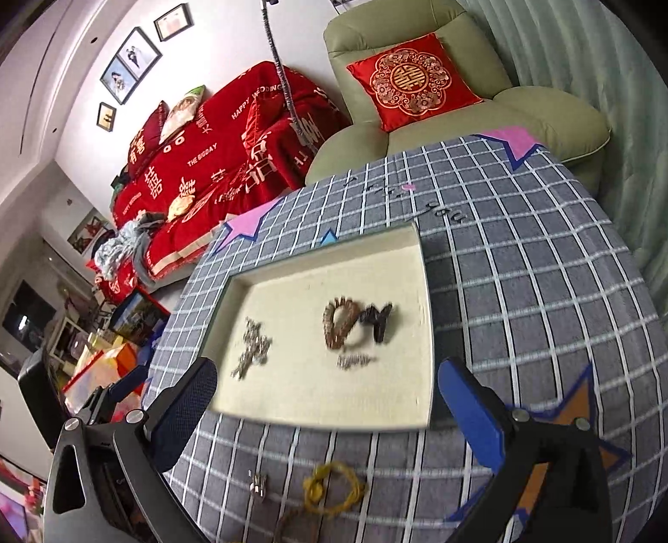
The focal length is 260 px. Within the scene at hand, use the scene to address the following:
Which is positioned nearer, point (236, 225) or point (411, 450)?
point (411, 450)

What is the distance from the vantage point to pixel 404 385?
0.673ft

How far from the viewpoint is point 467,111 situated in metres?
0.695

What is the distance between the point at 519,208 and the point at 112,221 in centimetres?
357.0

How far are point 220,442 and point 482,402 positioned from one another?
298 mm

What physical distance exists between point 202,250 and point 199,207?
9.57 inches

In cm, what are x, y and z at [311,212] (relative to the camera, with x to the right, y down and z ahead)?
(-3.9, -10.5, 46.4)

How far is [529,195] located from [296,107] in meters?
1.211

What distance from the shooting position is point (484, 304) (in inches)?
8.52

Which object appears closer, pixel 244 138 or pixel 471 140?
pixel 471 140

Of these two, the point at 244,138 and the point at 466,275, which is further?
the point at 244,138

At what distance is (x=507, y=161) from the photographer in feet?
1.059

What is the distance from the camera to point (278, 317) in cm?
32.9

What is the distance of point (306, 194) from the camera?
1.769ft

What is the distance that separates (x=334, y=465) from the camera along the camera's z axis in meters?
0.178

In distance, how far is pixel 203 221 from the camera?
122.0 cm

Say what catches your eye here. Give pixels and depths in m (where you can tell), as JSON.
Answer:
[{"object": "grey checked cloth", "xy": [527, 292], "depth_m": 0.200}, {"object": "yellow cord bracelet", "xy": [334, 492]}, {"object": "dark hair clip", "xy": [379, 319], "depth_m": 0.243}, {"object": "cream tray", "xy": [265, 399], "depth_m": 0.257}, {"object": "brown bead bracelet", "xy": [340, 321]}, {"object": "silver chain", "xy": [252, 347]}]

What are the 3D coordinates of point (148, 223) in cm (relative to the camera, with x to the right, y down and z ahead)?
(-141.3, -38.9, 163.0)
